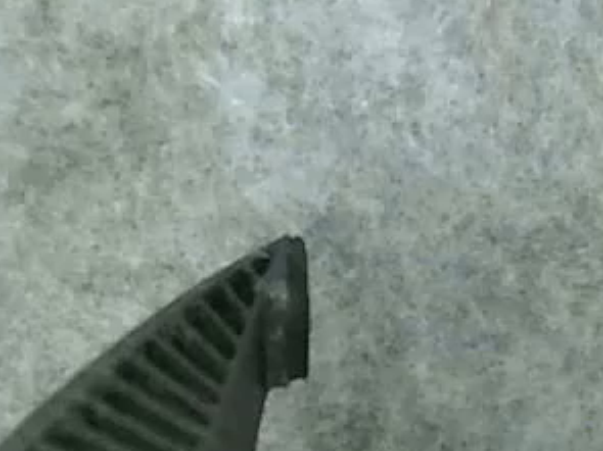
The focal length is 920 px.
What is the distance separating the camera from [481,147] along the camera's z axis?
137 mm

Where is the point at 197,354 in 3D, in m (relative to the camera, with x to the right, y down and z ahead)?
(-0.012, 0.014, 0.108)

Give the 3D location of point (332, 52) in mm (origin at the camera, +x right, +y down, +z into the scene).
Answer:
(4, -25, 134)

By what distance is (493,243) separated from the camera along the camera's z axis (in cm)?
13.8

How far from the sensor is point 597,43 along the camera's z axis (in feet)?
0.452

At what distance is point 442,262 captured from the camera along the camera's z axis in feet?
0.451

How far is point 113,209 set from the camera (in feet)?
0.434

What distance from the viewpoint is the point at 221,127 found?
133 mm

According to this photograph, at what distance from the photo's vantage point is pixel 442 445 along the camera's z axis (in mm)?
139

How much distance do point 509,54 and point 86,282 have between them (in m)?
0.070

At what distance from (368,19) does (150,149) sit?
3.7 cm

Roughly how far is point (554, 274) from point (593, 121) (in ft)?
0.080

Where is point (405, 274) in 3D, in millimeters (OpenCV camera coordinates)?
(15, 7, 137)

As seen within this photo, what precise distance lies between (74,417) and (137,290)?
38 mm

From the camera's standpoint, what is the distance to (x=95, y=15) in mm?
130

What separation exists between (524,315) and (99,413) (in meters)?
0.069

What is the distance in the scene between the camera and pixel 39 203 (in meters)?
0.131

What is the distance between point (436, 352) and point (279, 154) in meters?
0.038
